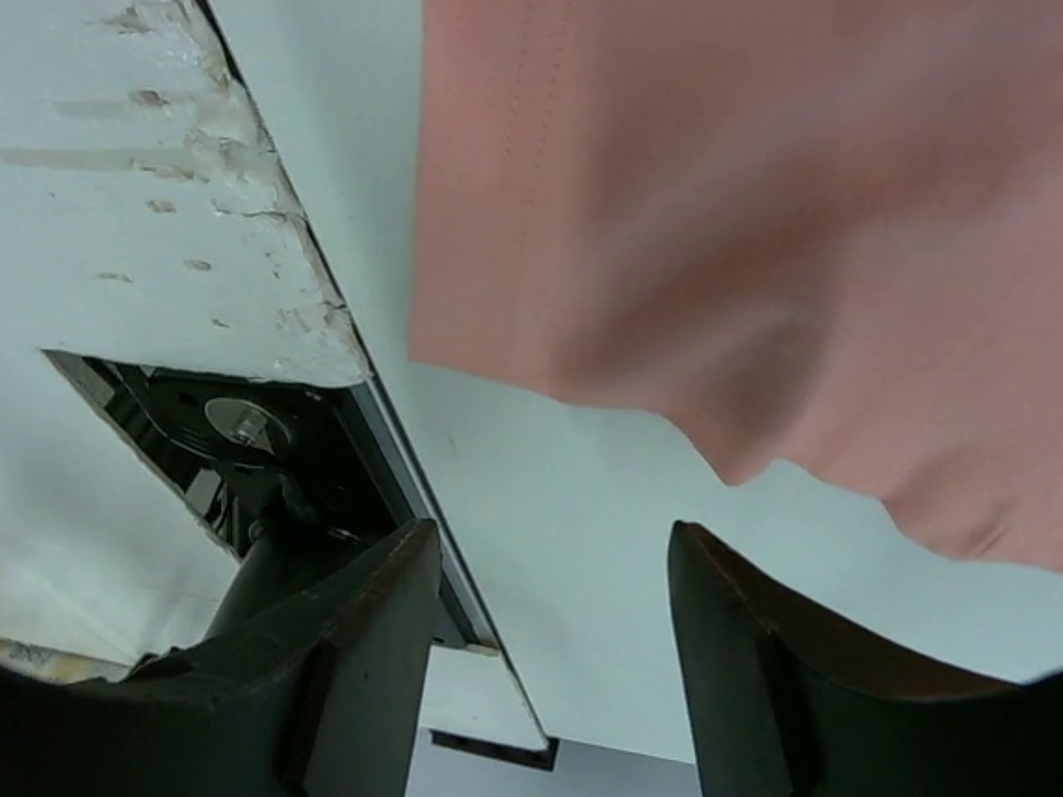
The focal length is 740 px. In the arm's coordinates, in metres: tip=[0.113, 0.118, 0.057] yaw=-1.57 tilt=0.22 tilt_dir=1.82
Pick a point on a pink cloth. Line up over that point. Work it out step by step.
Pink cloth: pixel (824, 225)
Where the gripper would land: (597, 346)
Error right in the image ≈ 0.043 m
Error up in the image ≈ 0.043 m
Image right, in the arm's axes = (cos(yaw), sin(yaw)) = (cos(-1.57), sin(-1.57)) = (0.001, -1.000)
Image up, in the arm's axes = (-sin(yaw), cos(yaw)) = (1.000, 0.001)
Move = error right · image right + error up · image up = 0.043 · (0.001, -1.000) + 0.043 · (1.000, 0.001) = (0.043, -0.043) m
Target = tip + move = (0.113, 0.118) + (0.043, -0.043) = (0.156, 0.075) m
Distance to move = √(0.043² + (-0.043)²) = 0.061 m
Lined up before the move (within 0.02 m)? 0.061 ≥ 0.02, so no
